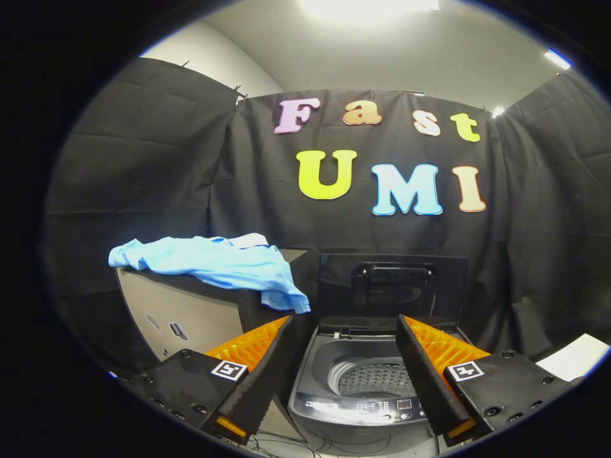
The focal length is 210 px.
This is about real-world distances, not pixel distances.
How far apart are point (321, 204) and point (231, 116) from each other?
3.046 feet

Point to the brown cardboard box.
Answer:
(184, 315)

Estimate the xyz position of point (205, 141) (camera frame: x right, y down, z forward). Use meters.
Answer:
(-0.598, -0.560, 0.992)

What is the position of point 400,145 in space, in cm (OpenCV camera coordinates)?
(48.9, -53.1, 96.5)

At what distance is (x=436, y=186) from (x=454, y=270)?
27.77 inches

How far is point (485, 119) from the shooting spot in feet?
2.789

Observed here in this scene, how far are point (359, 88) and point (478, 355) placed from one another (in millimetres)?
1685

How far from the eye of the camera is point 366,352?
417 millimetres

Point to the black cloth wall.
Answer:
(149, 165)

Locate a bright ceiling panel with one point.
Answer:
(368,5)

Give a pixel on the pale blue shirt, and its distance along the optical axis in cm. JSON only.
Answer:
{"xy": [219, 262], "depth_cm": 28.4}

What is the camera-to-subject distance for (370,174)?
3.283 feet

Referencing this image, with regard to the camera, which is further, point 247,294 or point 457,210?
point 457,210

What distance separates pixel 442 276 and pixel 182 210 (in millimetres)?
1094

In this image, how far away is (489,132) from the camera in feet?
2.707

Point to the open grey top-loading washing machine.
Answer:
[364,407]

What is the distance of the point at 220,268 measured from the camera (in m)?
0.253

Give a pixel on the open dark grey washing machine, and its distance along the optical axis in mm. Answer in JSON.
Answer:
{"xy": [365, 375], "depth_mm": 406}

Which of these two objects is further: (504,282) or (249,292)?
(504,282)

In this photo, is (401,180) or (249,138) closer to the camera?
(401,180)

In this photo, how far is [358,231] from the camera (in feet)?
3.264

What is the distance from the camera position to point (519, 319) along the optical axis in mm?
495

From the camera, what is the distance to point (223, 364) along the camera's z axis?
0.069 meters
